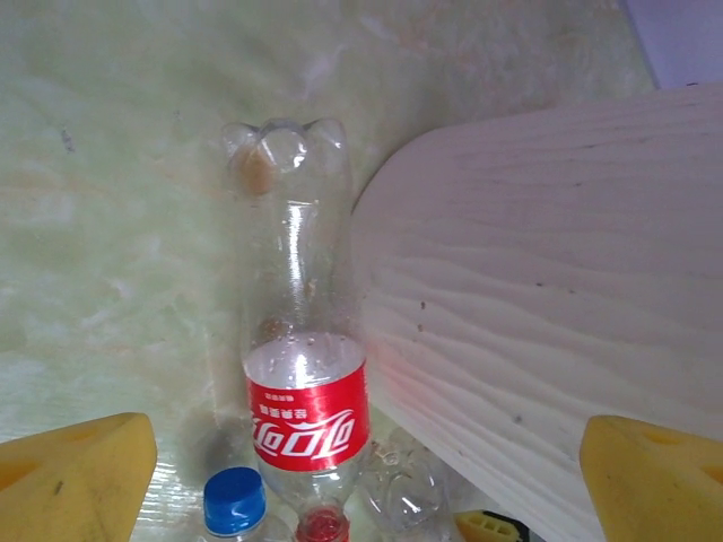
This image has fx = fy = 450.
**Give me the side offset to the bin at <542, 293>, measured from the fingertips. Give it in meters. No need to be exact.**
Right by 0.06 m

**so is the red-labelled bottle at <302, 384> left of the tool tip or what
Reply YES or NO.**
YES

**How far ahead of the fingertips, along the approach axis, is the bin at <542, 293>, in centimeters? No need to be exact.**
6 cm

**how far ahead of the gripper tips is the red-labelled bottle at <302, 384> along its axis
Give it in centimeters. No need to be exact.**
8 cm

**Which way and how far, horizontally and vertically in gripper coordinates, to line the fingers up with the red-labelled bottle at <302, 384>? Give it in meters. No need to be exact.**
Left by 0.03 m and down by 0.07 m

